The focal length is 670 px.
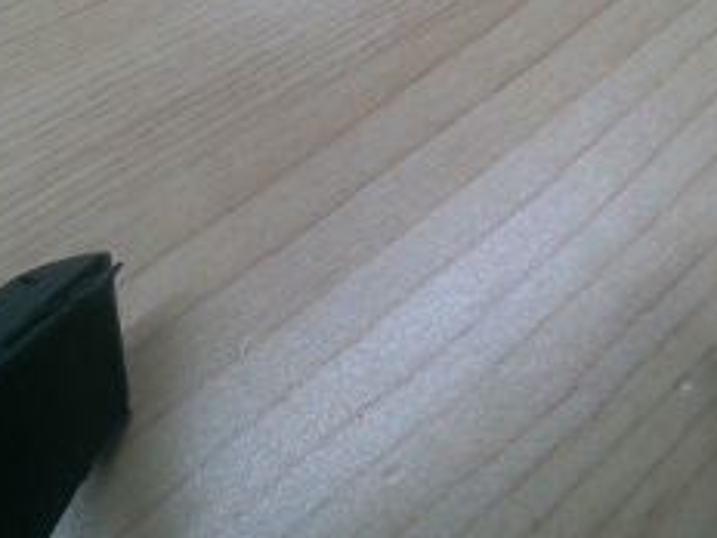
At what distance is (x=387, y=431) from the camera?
9.6cm

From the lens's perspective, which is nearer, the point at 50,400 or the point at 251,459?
the point at 50,400

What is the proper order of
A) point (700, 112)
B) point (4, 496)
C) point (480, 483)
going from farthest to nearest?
point (700, 112) > point (480, 483) > point (4, 496)

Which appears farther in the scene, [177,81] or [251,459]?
[177,81]

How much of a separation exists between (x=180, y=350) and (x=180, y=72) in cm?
5.3

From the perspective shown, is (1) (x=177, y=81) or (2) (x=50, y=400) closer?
(2) (x=50, y=400)

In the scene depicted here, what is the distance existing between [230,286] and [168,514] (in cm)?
3.4

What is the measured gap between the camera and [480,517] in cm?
9.1

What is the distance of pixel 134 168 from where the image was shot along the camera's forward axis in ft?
0.376

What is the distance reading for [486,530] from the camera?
9.0 cm

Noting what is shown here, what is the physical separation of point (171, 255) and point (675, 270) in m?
0.080

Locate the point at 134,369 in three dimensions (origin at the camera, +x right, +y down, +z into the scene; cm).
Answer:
(-3.3, 1.5, 10.0)

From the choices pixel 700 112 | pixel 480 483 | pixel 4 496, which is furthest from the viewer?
pixel 700 112

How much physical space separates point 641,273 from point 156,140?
0.276ft

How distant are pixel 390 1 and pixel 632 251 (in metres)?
0.066

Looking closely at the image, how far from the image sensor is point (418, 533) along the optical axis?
9.0 cm

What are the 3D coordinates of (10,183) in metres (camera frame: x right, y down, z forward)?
(-0.059, -0.014, 0.114)

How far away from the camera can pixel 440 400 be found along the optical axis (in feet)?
0.320

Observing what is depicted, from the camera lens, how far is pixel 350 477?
3.68 inches

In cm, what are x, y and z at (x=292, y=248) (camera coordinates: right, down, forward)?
(-1.1, -0.3, 10.8)

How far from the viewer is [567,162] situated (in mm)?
114

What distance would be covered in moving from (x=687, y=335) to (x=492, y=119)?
0.048 metres

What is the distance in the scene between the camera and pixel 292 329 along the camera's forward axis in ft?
0.336
